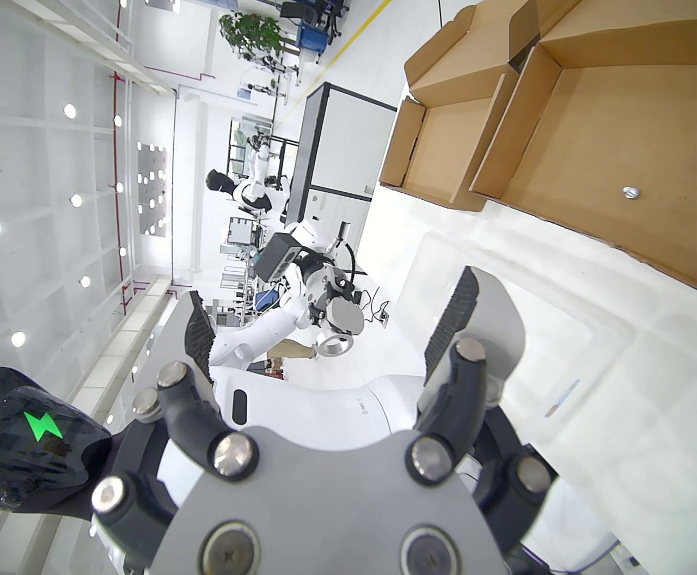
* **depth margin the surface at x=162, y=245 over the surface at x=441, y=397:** 5.5 m.
